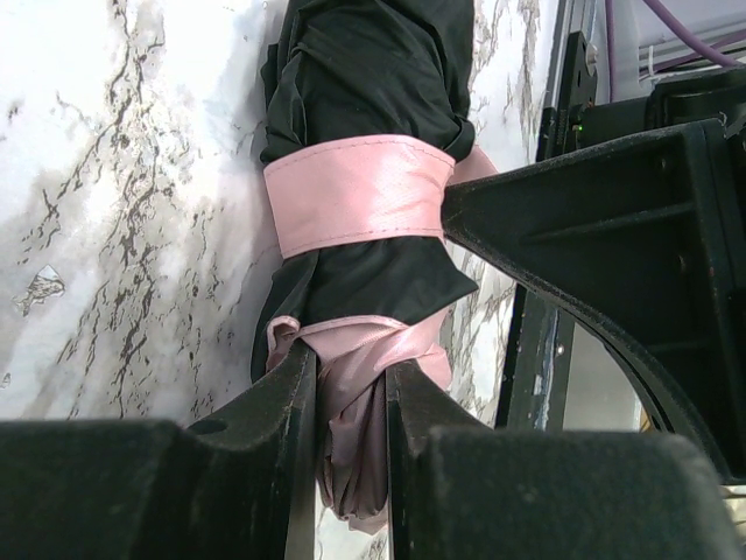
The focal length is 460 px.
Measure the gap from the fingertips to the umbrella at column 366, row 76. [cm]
Around 8.1 cm.
